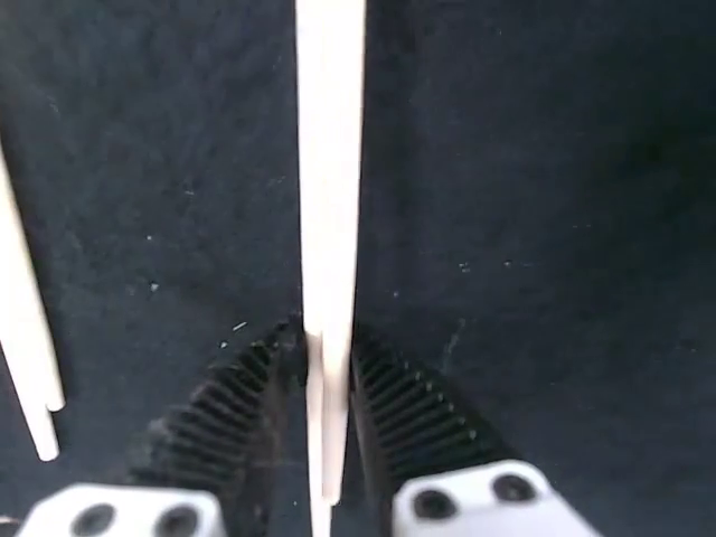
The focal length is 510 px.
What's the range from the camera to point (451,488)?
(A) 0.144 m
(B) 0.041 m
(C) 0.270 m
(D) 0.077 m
D
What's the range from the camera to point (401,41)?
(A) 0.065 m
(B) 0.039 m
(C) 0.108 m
C
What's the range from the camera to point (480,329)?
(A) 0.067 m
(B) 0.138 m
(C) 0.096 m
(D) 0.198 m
B
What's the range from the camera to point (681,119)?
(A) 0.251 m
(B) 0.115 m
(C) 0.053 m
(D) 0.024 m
B
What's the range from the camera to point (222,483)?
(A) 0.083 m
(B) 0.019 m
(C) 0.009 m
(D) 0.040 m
A
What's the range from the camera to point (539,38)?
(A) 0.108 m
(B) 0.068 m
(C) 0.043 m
A
